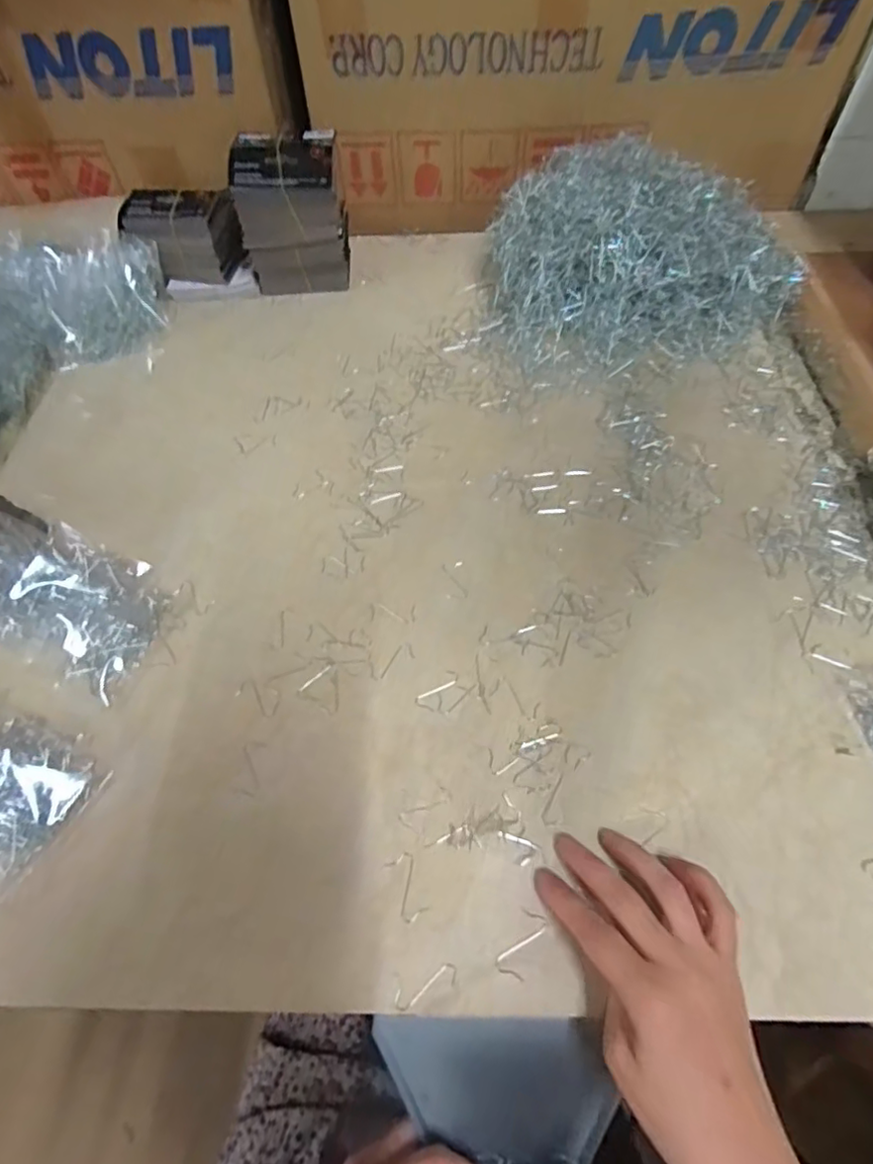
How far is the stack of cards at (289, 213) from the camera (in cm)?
61.5
